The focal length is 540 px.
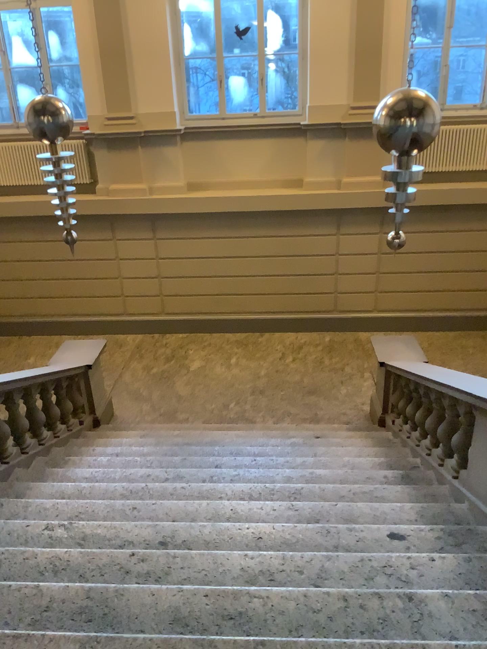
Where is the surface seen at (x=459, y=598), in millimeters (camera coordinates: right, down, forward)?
(897, 1163, 2225)

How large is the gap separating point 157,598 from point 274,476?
1782 mm

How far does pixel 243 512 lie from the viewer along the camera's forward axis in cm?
319

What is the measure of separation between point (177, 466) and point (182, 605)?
6.67 ft

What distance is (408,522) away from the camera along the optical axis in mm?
3051

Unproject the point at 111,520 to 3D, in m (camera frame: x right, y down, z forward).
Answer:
(-0.76, 1.18, 3.13)

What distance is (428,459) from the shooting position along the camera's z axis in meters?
4.23

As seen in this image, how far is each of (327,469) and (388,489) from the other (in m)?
0.59

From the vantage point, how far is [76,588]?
2.33 metres

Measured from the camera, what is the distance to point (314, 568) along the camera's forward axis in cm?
248

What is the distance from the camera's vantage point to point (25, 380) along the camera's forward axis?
14.3 ft

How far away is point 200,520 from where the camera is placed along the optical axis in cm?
308

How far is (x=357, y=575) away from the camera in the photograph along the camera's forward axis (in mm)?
2418

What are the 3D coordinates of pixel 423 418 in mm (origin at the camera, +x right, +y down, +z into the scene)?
(1439, 802, 4270)

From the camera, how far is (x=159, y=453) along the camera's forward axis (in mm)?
4602

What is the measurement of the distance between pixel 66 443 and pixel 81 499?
1496mm
